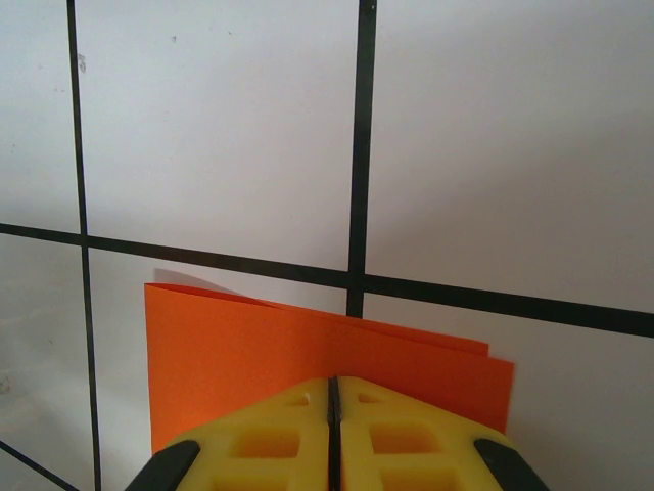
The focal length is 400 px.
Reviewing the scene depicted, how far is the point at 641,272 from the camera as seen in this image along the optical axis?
0.211ft

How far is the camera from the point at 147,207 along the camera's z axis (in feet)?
0.385

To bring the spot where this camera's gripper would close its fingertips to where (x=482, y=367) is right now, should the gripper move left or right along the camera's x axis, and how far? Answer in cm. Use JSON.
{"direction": "right", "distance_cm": 2.8}

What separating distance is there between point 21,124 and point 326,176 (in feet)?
0.414

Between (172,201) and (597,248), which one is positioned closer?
(597,248)

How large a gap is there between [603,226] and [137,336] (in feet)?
0.412

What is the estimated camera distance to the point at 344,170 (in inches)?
3.40

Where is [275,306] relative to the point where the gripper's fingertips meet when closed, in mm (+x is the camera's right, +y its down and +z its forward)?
(-15, -21, 7)

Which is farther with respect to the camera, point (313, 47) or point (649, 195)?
point (313, 47)

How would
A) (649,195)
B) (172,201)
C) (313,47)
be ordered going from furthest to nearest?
(172,201) > (313,47) > (649,195)

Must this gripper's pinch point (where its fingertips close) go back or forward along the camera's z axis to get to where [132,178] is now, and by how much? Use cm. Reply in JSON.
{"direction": "forward", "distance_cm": 2.6}

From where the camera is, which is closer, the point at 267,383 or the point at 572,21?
the point at 572,21

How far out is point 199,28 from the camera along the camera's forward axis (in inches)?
3.96

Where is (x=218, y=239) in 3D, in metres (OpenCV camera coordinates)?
(-0.028, -0.003, 0.106)

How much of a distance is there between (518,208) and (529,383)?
0.032 m

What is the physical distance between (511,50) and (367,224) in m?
0.041

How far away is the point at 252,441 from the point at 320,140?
2.42 inches

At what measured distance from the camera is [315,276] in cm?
9.3

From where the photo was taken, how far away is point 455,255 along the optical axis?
78 millimetres

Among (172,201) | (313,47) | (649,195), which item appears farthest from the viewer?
(172,201)

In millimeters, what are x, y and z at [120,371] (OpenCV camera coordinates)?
(-69, 41, 134)

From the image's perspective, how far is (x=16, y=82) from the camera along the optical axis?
0.468 ft

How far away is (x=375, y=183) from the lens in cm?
8.4

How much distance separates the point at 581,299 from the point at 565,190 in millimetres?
19

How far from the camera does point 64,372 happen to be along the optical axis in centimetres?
15.0

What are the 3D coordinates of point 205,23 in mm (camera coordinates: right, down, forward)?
(-30, -56, 100)

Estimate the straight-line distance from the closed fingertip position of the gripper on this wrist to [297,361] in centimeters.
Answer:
1.2
